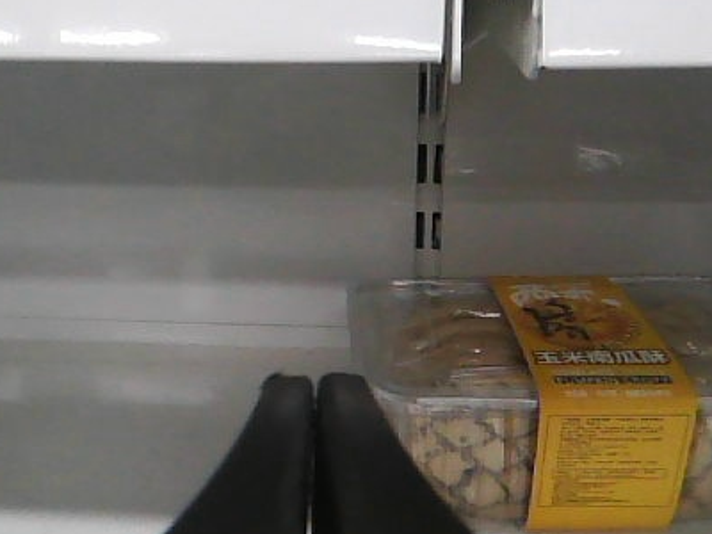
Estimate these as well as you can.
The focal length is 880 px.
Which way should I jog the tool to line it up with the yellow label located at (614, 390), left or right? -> To grasp the yellow label located at (614, 390), the jaws have to slide right.
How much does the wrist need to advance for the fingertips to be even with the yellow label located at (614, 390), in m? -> Along the tool axis, the yellow label located at (614, 390) sits beyond the tool tip by 0.254 m.
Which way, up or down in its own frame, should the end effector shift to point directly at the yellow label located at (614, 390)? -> In the gripper's frame, the vertical direction toward the yellow label located at (614, 390) is down.
